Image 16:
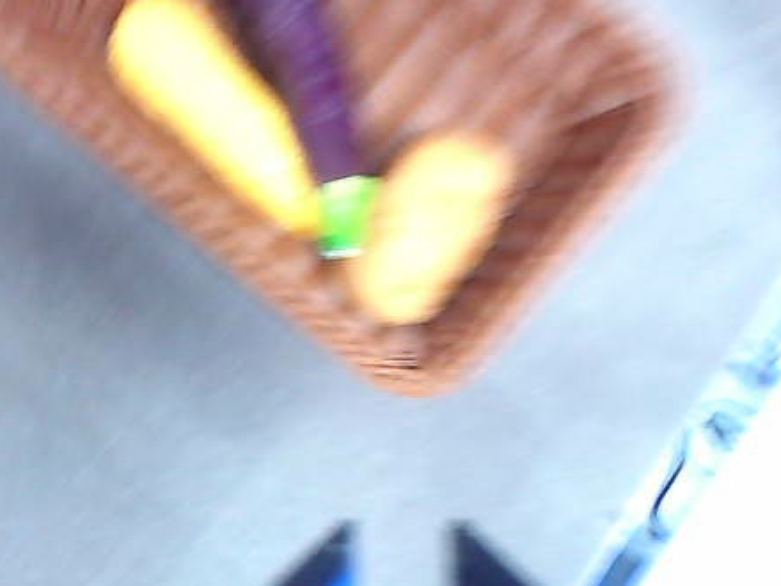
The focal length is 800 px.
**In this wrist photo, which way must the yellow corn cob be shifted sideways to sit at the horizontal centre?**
right

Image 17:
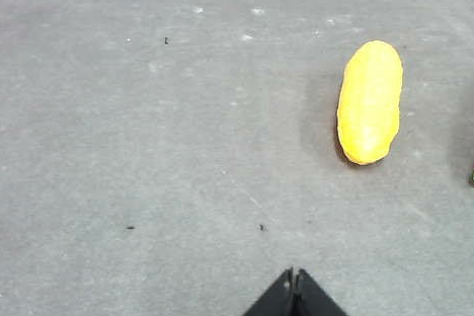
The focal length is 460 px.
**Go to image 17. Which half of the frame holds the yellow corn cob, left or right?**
right

